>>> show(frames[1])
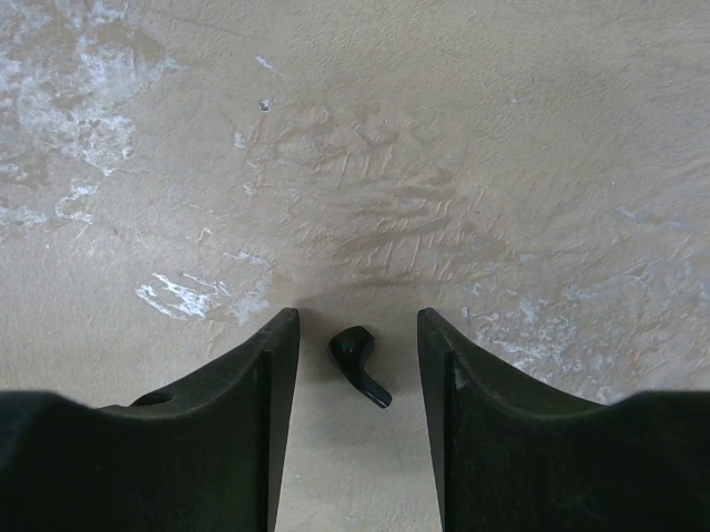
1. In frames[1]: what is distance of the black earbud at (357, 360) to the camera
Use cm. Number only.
15.2
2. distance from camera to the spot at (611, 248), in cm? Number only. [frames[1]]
15.2
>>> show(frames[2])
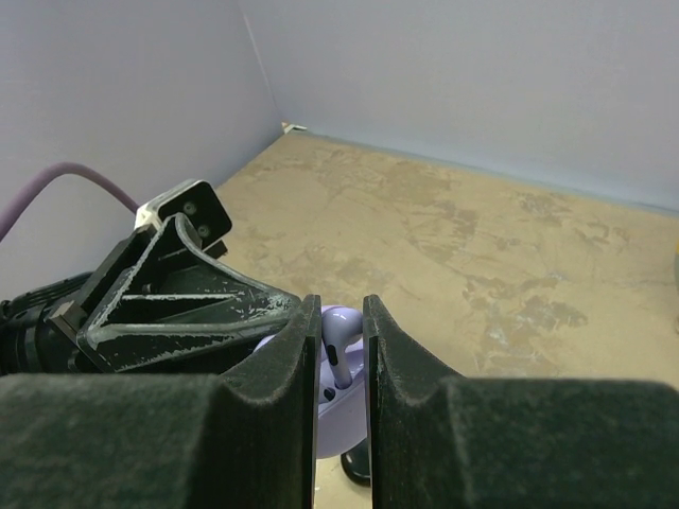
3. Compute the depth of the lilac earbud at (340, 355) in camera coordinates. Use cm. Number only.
14.4
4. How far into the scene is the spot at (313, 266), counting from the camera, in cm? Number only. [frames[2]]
55.3
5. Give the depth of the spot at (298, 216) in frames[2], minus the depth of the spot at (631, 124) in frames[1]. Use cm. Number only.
48.8
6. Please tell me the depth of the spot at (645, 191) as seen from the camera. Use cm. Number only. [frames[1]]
14.9
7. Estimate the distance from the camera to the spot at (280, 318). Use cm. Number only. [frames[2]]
15.6
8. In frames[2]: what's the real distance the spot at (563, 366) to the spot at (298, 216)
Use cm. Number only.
40.5
